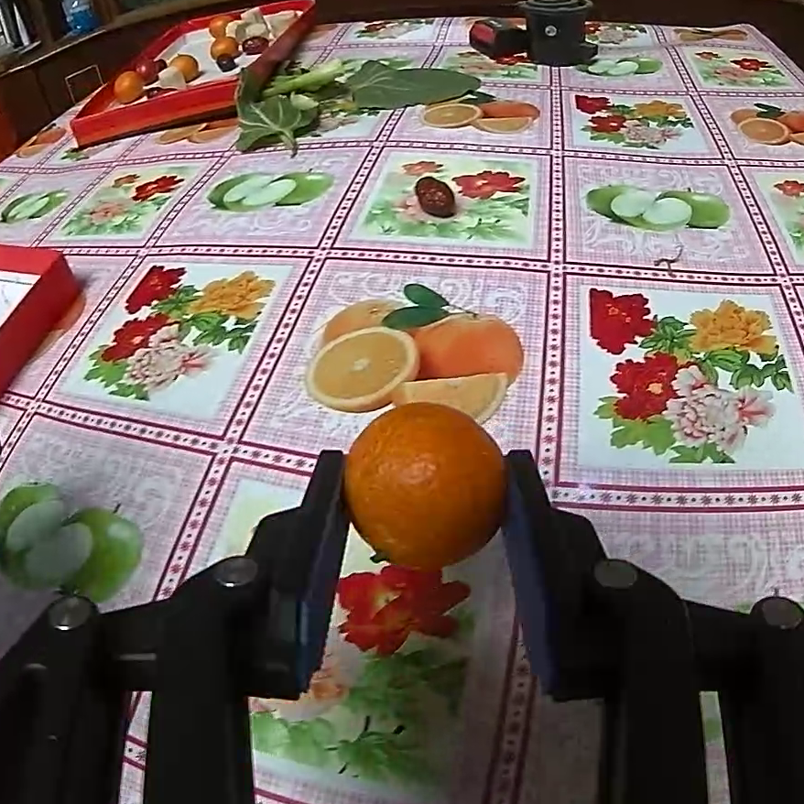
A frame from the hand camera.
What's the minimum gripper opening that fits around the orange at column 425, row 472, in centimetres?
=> Roughly 3.1 centimetres.
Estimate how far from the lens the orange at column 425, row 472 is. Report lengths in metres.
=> Roughly 0.099 metres.
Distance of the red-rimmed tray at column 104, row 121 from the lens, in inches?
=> Roughly 17.7 inches.
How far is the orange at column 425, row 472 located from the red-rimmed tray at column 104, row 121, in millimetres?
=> Roughly 513 millimetres.
